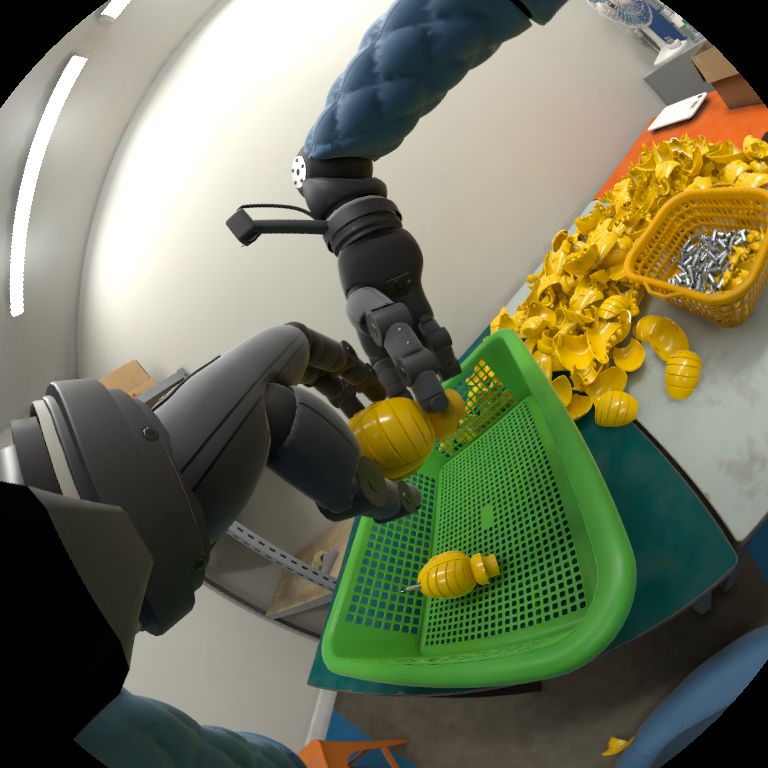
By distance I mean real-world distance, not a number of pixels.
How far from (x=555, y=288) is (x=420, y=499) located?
16.61 inches

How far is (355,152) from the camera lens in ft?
0.53

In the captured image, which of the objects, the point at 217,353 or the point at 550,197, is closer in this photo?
the point at 550,197

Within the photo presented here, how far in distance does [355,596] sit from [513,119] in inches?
46.98

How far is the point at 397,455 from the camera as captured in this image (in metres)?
0.15

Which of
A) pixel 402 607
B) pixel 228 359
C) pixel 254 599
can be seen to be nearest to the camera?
pixel 228 359

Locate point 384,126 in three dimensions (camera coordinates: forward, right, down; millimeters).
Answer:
(133, 0, -169)

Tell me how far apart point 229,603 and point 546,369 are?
69.29 inches

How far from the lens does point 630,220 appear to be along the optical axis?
0.832 ft

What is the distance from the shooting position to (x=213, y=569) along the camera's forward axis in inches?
45.49

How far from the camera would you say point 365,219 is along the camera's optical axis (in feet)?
0.59

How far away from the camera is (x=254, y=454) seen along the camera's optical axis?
67mm

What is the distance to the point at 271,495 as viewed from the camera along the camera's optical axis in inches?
46.93

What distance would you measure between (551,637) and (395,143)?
0.37 metres

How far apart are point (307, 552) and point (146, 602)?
1.51m

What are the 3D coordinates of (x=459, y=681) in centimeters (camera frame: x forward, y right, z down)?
(8.7, 4.0, 15.7)

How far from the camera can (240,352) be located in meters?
0.09

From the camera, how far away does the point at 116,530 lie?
0.02 m

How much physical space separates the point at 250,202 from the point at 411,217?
500mm

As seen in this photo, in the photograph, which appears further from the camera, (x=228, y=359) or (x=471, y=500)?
(x=471, y=500)

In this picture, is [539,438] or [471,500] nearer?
[539,438]

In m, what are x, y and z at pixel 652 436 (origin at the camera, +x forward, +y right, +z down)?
(0.167, 0.235, 0.046)

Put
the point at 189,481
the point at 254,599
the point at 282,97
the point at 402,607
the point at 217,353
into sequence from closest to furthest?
1. the point at 189,481
2. the point at 402,607
3. the point at 282,97
4. the point at 217,353
5. the point at 254,599
